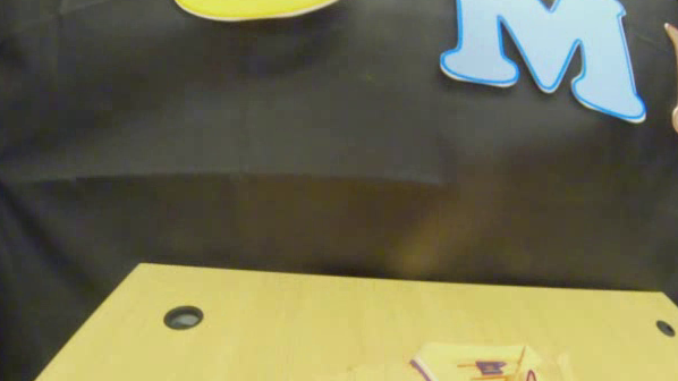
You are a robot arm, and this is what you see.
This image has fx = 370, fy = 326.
Query: The spot at (462, 30) — depth (millimeters)?
Result: 543
Query: Which has the larger depth value, the spot at (307, 180) or the spot at (254, 310)?
Result: spot at (307, 180)
Query: How far apart, point to point, are the spot at (252, 119) and the spot at (307, 180) (millimeters)?
Result: 148
Query: What's the distance from my viewpoint to the spot at (157, 237) (millimeters)?
Result: 626
